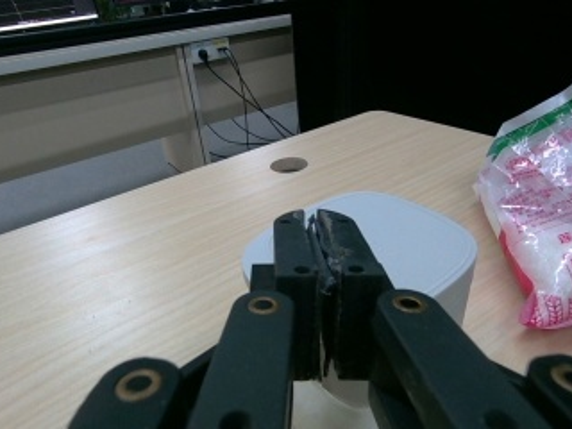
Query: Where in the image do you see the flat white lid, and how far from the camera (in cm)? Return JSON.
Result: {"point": [412, 236], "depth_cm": 15.8}
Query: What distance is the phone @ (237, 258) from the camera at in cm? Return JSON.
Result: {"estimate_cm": null}
